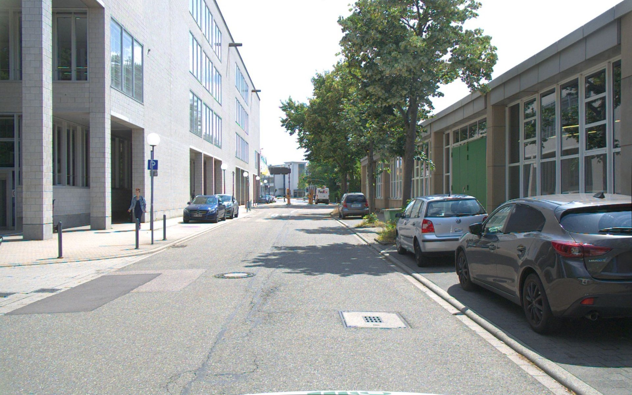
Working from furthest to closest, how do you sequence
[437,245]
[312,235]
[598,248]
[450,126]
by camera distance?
[450,126] → [312,235] → [437,245] → [598,248]

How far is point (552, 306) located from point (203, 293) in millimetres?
5213

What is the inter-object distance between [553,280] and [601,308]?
0.51 m

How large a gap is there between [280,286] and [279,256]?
4660 mm

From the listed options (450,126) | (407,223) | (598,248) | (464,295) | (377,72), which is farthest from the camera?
(450,126)

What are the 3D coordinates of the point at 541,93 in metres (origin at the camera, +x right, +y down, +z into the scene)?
(6.23, -2.70, 15.02)

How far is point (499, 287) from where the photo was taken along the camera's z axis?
7.24 metres

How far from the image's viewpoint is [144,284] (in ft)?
31.0

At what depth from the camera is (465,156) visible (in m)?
22.1

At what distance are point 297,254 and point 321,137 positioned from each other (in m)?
23.2

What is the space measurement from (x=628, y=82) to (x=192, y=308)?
8.83m

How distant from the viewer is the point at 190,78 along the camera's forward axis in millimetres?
39478

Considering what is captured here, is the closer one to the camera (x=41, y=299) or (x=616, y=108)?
(x=41, y=299)

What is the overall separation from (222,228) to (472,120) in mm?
12063

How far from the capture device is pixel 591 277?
5.21m

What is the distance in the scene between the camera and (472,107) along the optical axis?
1939 centimetres

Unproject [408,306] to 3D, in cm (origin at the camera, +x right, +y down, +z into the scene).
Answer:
(122, 150, 740)

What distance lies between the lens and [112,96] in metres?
23.3

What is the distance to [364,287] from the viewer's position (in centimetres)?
903

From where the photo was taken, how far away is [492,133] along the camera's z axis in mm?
17499

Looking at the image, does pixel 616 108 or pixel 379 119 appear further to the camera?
pixel 379 119

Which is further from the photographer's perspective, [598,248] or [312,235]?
[312,235]

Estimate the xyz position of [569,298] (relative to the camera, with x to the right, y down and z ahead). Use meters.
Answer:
(2.52, 1.01, 5.38)
